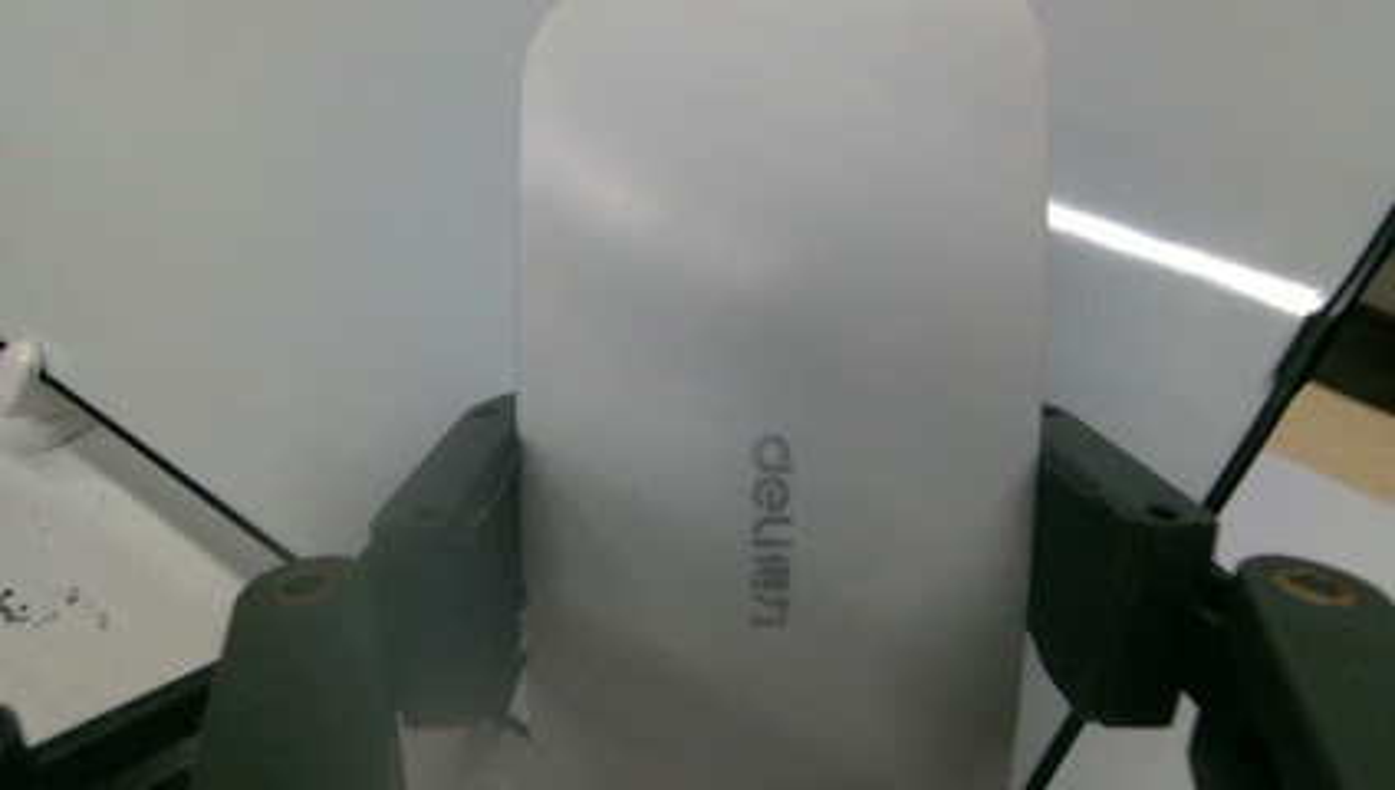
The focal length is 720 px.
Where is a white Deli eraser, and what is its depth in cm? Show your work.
Location: (781, 232)
Opposite edges: (521, 394), (1038, 394)
Size in the image = 1038 - 521 = 517 px
True size ≈ 6.0 cm
Distance = focal length × true size / size in the image = 720 × 6.0 / 517 = 8.4 cm
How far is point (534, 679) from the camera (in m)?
0.09
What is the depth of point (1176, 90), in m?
0.12
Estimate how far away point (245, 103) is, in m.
0.18
